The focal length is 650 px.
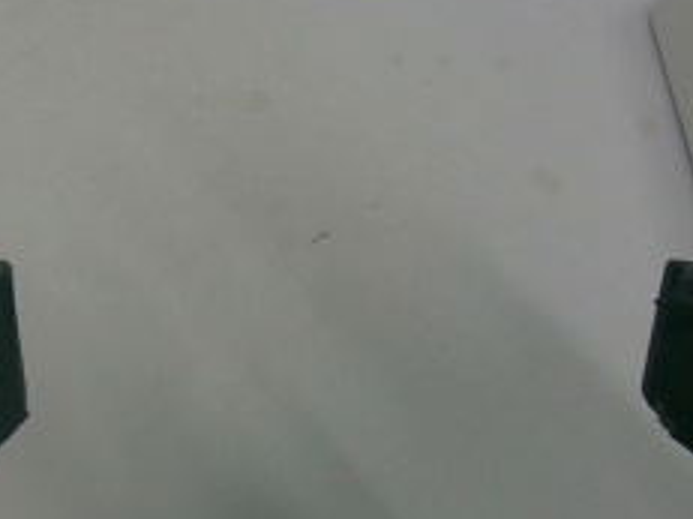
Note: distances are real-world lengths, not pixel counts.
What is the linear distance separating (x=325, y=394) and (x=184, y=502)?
0.040m

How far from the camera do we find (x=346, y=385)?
15.9 cm

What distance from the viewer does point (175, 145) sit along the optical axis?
0.604ft

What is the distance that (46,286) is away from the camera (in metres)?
0.158

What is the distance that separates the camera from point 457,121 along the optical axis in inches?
7.98

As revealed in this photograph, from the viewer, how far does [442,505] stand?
150mm

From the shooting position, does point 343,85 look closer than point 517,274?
No

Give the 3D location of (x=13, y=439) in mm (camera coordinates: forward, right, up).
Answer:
(141, -76, -41)

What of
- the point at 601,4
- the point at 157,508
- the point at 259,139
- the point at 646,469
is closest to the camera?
the point at 157,508

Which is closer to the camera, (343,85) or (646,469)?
(646,469)

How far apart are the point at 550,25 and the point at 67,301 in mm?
181

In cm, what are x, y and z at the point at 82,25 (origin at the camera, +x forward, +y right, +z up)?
(20.0, -8.5, 7.6)

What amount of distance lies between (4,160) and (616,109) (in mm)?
186

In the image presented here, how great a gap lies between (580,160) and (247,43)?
0.357 feet

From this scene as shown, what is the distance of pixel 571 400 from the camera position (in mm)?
166

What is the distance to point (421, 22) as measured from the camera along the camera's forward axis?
0.221 metres

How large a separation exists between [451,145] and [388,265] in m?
0.046

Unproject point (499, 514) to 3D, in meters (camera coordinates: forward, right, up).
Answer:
(0.151, 0.033, -0.057)

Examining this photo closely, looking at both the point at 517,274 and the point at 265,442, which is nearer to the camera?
the point at 265,442

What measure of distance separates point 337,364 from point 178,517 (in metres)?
0.051

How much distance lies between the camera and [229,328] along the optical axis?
0.161m

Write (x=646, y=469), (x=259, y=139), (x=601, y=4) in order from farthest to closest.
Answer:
(x=601, y=4) > (x=259, y=139) > (x=646, y=469)

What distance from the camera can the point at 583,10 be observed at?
0.770 feet
